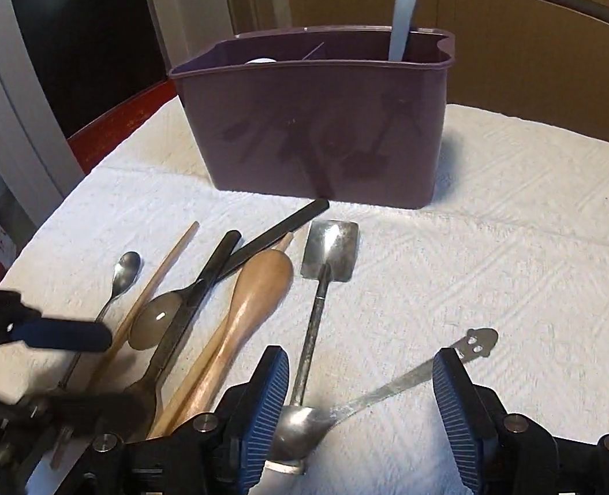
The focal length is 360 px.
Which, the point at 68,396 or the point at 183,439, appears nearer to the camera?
the point at 183,439

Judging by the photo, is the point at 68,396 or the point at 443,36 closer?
the point at 68,396

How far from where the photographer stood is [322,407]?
0.162 metres

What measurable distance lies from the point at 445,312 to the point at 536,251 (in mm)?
81

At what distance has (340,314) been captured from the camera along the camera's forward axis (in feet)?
0.641

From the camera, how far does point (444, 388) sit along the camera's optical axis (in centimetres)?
9.9

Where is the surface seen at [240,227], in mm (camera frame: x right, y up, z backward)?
(-47, 14, -256)

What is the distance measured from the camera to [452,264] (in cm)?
20.2

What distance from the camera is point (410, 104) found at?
17.8 cm

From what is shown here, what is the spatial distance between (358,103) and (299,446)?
0.601 feet

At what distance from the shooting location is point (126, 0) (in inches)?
62.91

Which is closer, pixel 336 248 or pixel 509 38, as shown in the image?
pixel 336 248

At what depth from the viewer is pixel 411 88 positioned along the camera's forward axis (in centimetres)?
17.1

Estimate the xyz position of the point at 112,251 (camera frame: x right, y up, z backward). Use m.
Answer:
(-0.163, -0.002, -0.269)

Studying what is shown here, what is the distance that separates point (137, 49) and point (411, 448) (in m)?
2.481

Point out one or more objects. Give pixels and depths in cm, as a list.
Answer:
- purple caddy [316, 135]: 21.7 cm
- white cloth [530, 273]: 18.6 cm
- wooden spoon [254, 290]: 20.3 cm

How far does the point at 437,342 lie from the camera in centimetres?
17.2

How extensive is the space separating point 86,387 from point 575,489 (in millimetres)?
252
